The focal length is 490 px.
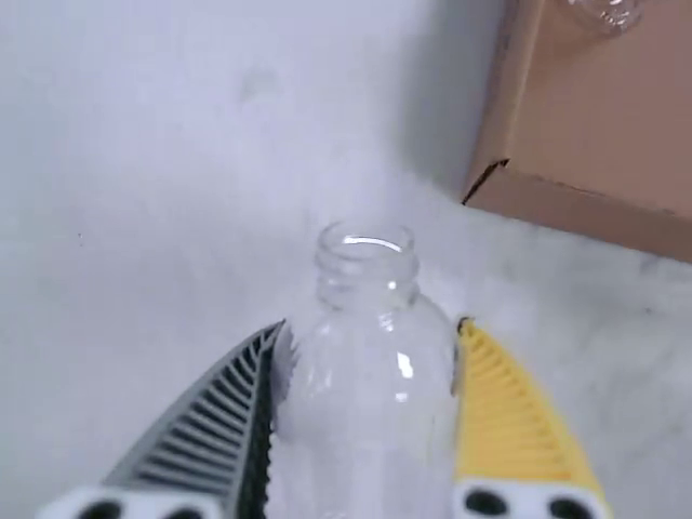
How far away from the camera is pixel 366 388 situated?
0.357ft

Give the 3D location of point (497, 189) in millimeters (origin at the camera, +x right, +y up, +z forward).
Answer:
(55, 27, 179)

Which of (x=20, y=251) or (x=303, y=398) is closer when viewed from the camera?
(x=303, y=398)

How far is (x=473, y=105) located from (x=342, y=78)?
0.189 feet

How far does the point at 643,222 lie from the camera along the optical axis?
0.174 meters

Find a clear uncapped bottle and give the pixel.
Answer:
(368, 369)

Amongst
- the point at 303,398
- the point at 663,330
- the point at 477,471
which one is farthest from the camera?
the point at 663,330

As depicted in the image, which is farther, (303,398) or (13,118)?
(13,118)

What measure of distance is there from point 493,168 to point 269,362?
10.1 cm

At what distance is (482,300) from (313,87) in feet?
0.381

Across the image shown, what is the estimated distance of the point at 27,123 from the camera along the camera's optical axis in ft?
0.712

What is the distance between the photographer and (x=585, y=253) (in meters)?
0.200

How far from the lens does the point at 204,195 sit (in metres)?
0.208

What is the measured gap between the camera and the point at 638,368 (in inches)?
7.59

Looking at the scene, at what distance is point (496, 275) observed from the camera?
200 millimetres

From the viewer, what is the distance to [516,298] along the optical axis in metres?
0.198

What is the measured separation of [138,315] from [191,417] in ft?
0.403

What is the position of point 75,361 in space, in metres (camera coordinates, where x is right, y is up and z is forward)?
(-0.111, -0.040, 0.200)
